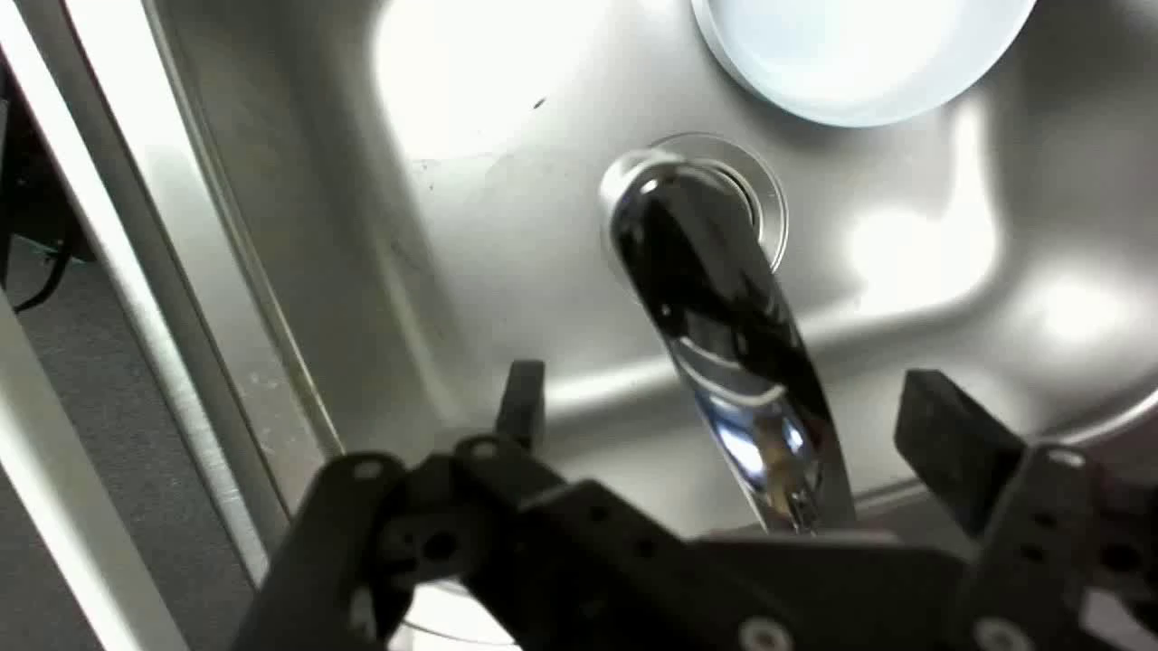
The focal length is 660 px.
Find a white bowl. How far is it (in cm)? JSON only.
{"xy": [858, 61], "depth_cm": 39.0}
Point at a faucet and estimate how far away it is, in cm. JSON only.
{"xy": [785, 423], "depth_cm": 20.9}
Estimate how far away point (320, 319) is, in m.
0.300
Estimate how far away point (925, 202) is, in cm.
41.9
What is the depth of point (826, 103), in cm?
38.4
